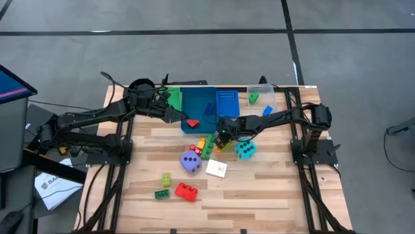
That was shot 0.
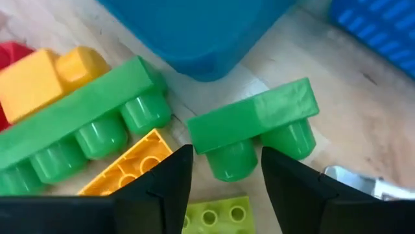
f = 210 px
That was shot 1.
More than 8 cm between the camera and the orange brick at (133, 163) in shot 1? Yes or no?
yes

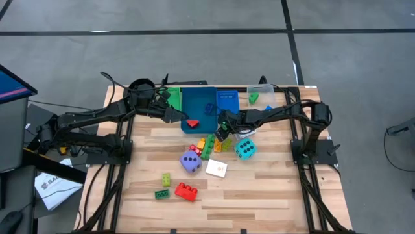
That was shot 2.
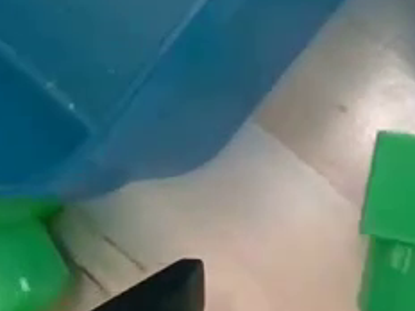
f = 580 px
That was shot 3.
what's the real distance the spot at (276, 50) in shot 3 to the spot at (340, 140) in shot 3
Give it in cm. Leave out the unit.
3.0

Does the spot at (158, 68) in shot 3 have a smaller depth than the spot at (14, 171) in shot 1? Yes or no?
yes

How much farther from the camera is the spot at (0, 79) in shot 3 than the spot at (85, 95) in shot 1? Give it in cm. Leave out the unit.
2.7

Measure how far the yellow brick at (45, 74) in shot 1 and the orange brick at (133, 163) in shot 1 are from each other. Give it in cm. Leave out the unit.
7.3

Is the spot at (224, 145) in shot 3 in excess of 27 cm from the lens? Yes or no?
no

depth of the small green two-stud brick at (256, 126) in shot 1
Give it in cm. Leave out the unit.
10.2

